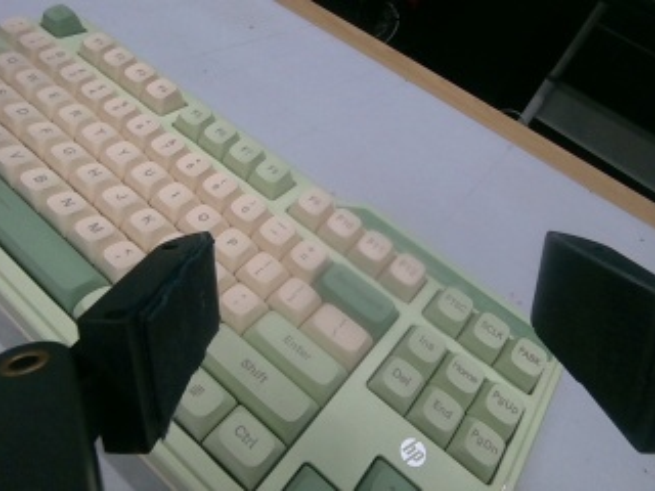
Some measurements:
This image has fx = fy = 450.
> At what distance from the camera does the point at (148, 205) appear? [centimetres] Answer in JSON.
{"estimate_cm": 20.7}
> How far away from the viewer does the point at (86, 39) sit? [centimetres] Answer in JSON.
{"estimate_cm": 26.8}
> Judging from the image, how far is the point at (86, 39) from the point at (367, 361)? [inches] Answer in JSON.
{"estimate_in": 9.8}
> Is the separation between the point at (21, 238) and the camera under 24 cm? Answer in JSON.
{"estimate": true}
